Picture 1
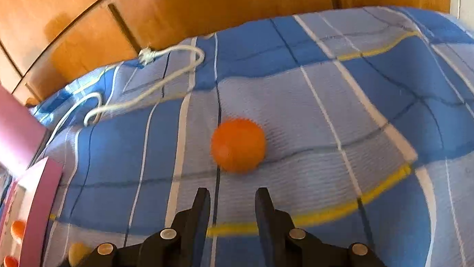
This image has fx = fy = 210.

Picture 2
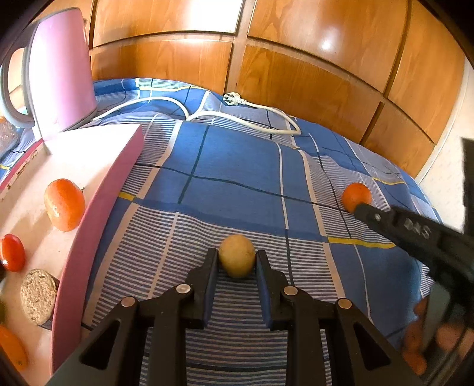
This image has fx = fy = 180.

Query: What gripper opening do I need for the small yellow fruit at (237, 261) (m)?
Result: Roughly 0.024 metres.
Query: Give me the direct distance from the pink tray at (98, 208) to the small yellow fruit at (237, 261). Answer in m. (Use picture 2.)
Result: Roughly 0.101 metres.
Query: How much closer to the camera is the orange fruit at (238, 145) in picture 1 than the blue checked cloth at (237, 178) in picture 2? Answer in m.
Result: 0.051 metres.
